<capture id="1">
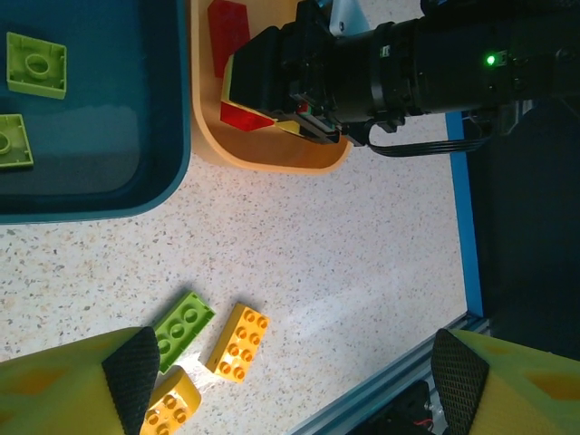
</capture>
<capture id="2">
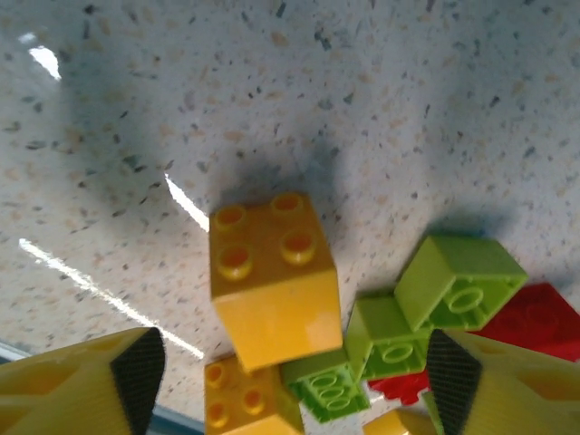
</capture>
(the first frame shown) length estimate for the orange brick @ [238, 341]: 6.3 cm
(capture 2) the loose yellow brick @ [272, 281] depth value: 8.5 cm
